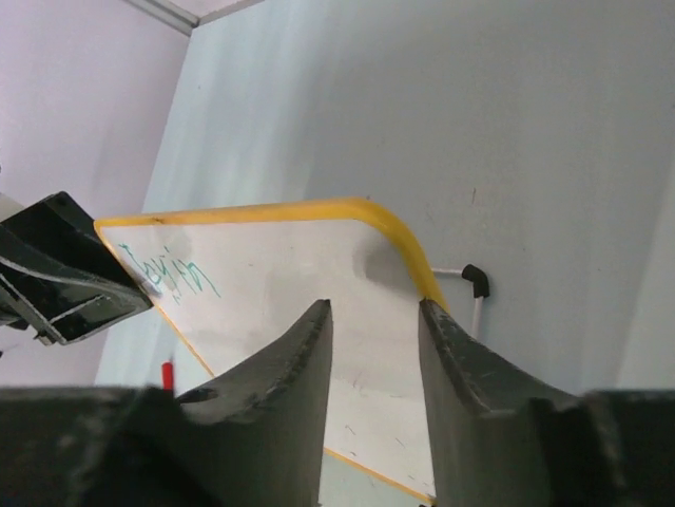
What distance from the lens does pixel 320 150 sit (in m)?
0.460

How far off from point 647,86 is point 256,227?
0.234 metres

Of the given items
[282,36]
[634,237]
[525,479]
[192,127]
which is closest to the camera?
[525,479]

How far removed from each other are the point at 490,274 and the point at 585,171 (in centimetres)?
8.6

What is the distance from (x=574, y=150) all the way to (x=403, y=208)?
136mm

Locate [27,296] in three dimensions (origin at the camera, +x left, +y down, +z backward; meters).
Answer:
(0.227, 0.032, -0.354)

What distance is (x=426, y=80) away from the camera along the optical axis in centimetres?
37.3

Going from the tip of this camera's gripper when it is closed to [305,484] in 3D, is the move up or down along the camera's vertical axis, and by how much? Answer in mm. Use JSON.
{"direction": "down", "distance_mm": 29}

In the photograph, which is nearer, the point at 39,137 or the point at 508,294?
the point at 508,294

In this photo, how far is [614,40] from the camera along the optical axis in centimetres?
26.2

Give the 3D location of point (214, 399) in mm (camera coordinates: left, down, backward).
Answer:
(19, 22, -71)

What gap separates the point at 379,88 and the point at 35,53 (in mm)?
585

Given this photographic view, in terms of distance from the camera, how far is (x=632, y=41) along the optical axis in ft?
0.835

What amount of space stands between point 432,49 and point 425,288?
30.0 centimetres

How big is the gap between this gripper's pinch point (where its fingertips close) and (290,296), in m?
0.066

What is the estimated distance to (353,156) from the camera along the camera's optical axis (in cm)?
42.0

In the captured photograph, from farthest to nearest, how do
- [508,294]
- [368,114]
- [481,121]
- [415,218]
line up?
[368,114]
[415,218]
[481,121]
[508,294]

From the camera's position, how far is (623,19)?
261 millimetres

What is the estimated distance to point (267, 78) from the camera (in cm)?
57.1

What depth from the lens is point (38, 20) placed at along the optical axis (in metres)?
0.705

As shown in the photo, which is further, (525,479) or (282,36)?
(282,36)

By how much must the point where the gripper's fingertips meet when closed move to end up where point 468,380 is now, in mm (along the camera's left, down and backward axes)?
(-10, 5, 71)

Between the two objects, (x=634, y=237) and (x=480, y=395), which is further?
(x=634, y=237)

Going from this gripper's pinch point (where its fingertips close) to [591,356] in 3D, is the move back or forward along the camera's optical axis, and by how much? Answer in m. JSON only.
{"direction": "forward", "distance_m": 0.090}

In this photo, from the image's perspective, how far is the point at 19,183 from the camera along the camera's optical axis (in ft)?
2.386

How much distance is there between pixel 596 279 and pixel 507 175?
0.304 feet

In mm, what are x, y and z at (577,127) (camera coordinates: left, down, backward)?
(-150, -79, -269)
